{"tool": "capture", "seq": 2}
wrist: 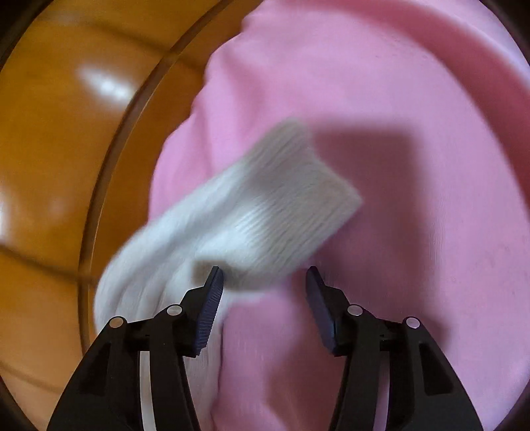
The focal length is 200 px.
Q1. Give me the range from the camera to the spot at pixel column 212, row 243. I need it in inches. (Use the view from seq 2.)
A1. 5.3 inches

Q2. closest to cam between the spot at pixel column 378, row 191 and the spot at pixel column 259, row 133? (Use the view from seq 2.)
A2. the spot at pixel column 378, row 191

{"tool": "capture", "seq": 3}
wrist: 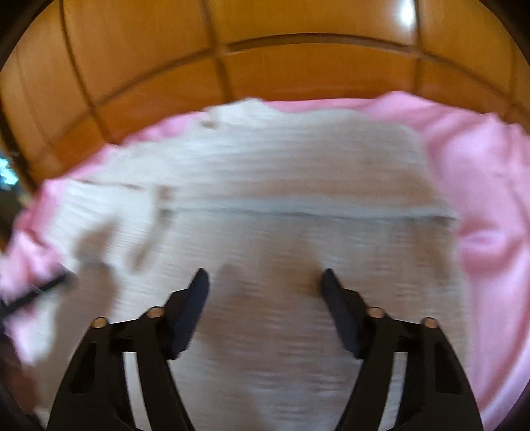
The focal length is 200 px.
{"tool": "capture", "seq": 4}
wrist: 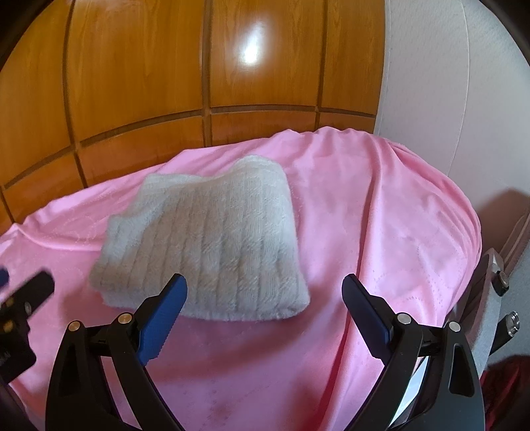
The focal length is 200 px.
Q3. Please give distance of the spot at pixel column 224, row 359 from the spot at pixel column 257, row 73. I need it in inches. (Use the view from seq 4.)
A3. 23.8 inches

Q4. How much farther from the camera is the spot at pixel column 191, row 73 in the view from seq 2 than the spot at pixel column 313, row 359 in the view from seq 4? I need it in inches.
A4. 3.6 inches

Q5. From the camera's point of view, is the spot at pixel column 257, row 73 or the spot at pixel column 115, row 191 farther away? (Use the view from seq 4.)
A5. the spot at pixel column 257, row 73

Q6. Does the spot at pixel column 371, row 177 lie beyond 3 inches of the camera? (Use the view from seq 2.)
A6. yes

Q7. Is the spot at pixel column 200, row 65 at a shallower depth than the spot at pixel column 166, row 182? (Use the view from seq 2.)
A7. no

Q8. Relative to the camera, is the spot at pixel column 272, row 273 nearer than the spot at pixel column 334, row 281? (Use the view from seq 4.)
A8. yes

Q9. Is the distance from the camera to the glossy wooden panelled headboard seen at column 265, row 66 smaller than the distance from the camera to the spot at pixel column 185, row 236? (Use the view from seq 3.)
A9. no

